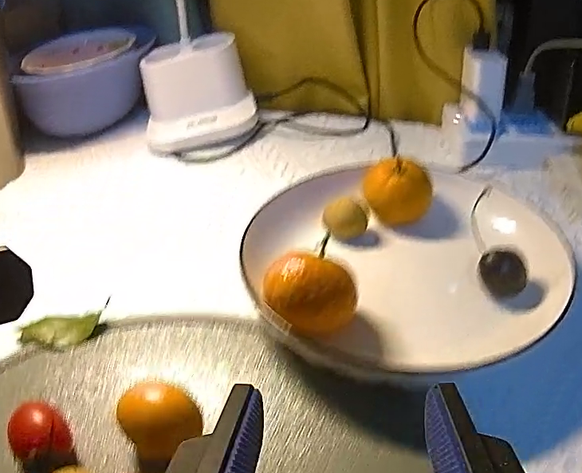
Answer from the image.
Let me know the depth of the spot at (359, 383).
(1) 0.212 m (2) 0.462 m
(1) 0.212 m
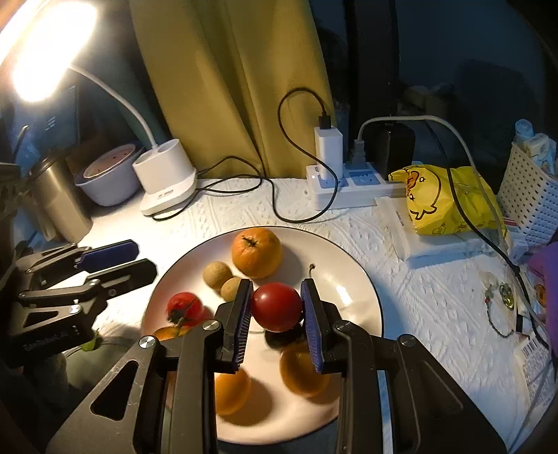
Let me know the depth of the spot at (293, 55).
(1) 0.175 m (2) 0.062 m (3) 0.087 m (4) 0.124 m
(1) 0.175 m
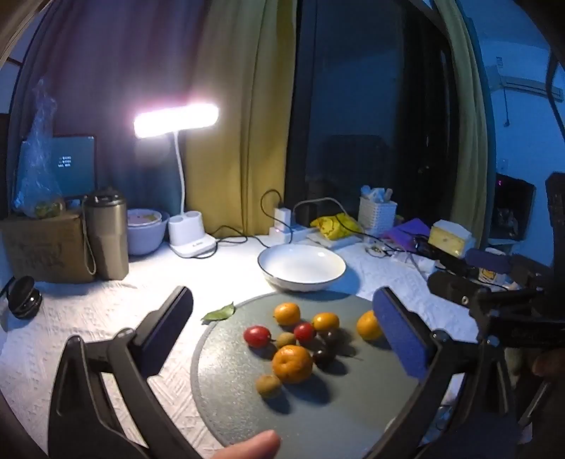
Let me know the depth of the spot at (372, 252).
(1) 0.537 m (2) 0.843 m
(1) 0.537 m
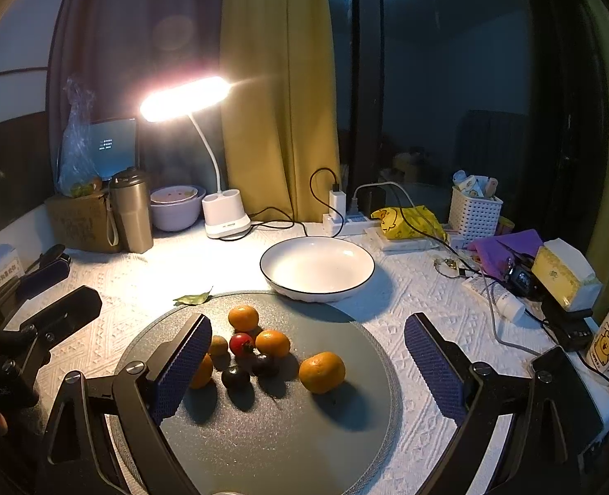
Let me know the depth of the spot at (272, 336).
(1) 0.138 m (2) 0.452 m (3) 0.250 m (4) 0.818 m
(3) 0.250 m
